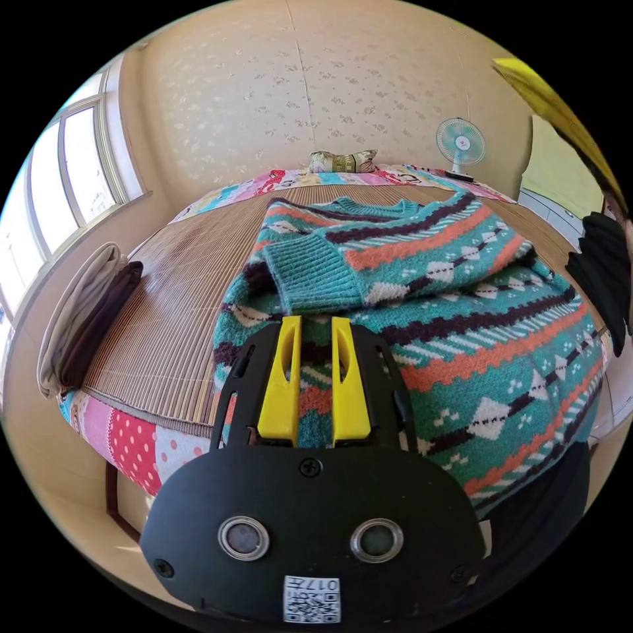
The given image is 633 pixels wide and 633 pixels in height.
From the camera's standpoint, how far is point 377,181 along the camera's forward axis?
969 mm

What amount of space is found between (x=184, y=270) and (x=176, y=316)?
0.222 metres

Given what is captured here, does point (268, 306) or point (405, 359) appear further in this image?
point (268, 306)

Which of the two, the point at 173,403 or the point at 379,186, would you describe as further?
the point at 379,186

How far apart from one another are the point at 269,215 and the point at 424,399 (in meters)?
0.430

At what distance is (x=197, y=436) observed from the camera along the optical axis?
0.163 metres

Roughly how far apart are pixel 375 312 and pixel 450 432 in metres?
0.162

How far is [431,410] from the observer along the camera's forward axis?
146 mm

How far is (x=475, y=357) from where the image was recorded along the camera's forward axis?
0.561ft

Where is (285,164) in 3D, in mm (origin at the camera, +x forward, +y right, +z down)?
(1492, -358, -1639)

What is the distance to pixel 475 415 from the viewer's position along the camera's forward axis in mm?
131

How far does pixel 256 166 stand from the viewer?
1.488 metres

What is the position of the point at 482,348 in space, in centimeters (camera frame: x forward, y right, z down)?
(17.6, 19.9, 3.1)

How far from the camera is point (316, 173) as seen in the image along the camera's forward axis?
1.301 metres

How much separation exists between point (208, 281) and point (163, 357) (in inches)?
7.66

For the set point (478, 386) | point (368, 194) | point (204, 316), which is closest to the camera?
point (478, 386)

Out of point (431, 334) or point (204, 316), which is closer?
point (431, 334)

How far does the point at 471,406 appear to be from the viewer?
13.8cm

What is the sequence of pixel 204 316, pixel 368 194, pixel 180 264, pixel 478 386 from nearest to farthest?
pixel 478 386 < pixel 204 316 < pixel 180 264 < pixel 368 194

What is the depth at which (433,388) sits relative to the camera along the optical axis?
0.160m

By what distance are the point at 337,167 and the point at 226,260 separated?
148.8 cm

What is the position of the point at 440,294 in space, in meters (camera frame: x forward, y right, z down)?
(0.245, 0.181, -0.044)

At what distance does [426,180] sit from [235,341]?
5.126ft
